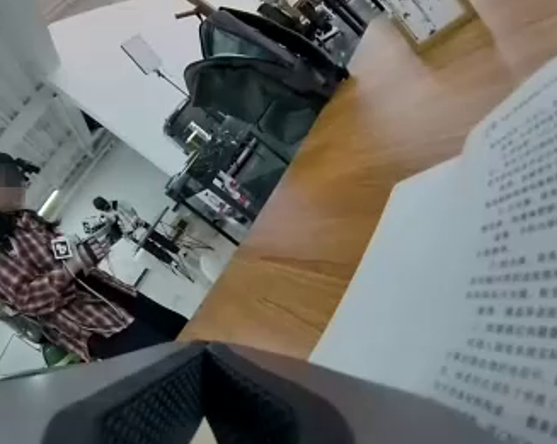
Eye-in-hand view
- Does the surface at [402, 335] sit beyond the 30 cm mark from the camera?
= No
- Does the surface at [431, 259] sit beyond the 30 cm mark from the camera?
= No
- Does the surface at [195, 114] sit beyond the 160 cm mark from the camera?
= Yes
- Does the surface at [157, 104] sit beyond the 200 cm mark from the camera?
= Yes
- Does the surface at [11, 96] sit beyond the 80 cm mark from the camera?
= Yes
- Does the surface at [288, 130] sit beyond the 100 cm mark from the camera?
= No
